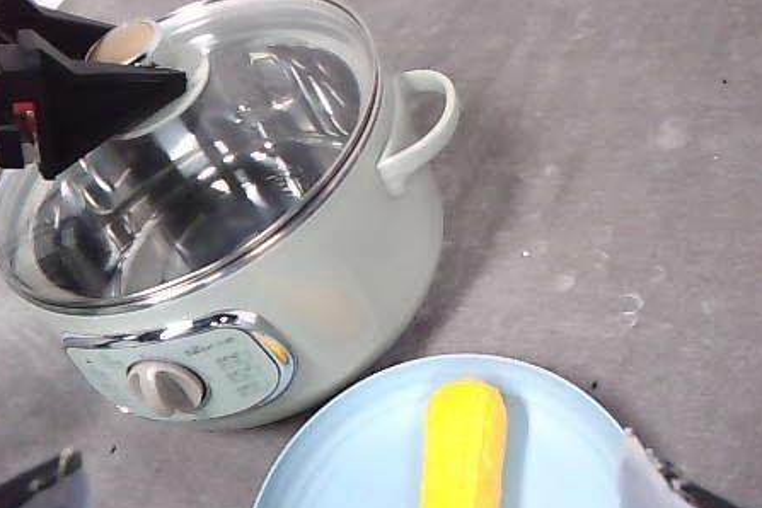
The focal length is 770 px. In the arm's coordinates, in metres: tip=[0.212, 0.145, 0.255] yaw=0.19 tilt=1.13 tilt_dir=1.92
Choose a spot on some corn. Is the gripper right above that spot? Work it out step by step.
Corn: at (466, 420)
Going straight down, the gripper lands: below the picture
Error right in the picture: about -0.009 m
Error up in the picture: about 0.143 m
Picture right, in the arm's axes = (cos(yaw), sin(yaw)) = (cos(0.19), sin(0.19)) = (0.982, 0.189)
Picture up, in the arm's axes = (-sin(yaw), cos(yaw)) = (-0.189, 0.982)
Move = error right * picture right + error up * picture up = -0.009 * (0.982, 0.189) + 0.143 * (-0.189, 0.982) = (-0.036, 0.139) m
New position = tip + move = (0.212, 0.145) + (-0.036, 0.139) = (0.176, 0.284) m
Distance to move = sqrt((-0.036)^2 + 0.139^2) = 0.144 m
Lined up (within 0.02 m)? 0.144 >= 0.02, so no
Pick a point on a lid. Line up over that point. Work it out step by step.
Lid: at (169, 202)
Going straight down, the gripper lands: below the picture
Error right in the picture: about -0.185 m
Error up in the picture: about 0.330 m
Picture right, in the arm's axes = (cos(yaw), sin(yaw)) = (cos(0.19), sin(0.19)) = (0.982, 0.189)
Picture up, in the arm's axes = (-sin(yaw), cos(yaw)) = (-0.189, 0.982)
Move = error right * picture right + error up * picture up = -0.185 * (0.982, 0.189) + 0.330 * (-0.189, 0.982) = (-0.244, 0.289) m
New position = tip + move = (0.212, 0.145) + (-0.244, 0.289) = (-0.032, 0.434) m
Distance to move = sqrt((-0.244)^2 + 0.289^2) = 0.378 m
Lined up to begin with (within 0.02 m)? 0.378 >= 0.02, so no
